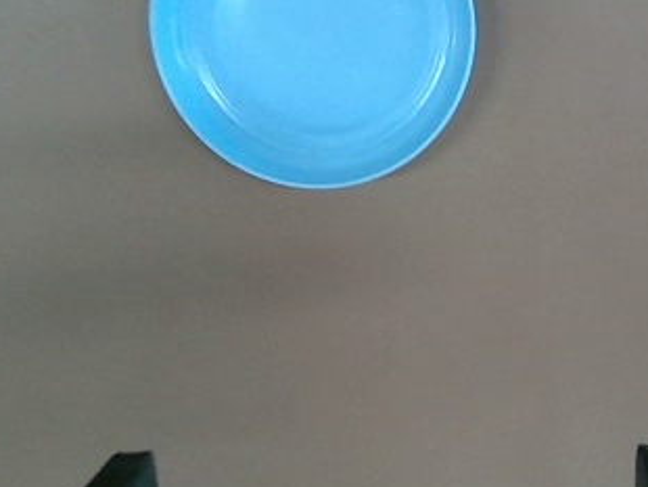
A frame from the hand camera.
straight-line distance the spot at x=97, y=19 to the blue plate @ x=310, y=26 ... 137 mm
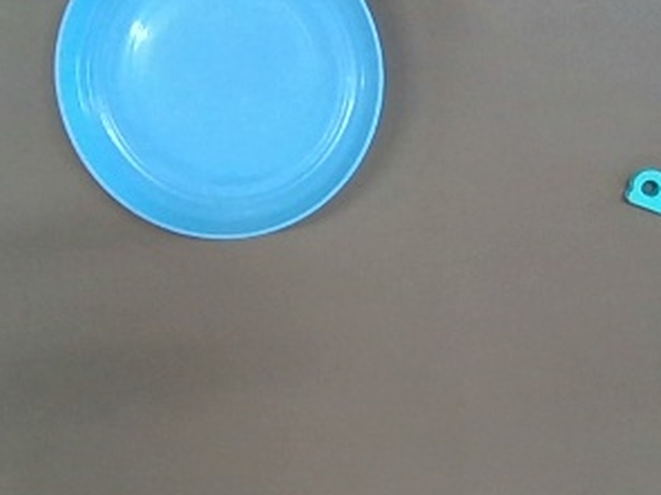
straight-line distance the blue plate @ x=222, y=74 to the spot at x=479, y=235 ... 193 mm
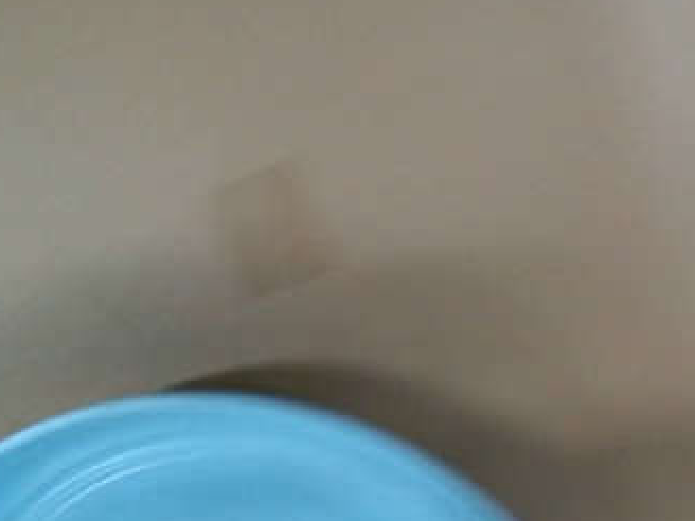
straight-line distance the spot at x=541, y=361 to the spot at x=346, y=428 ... 52 mm
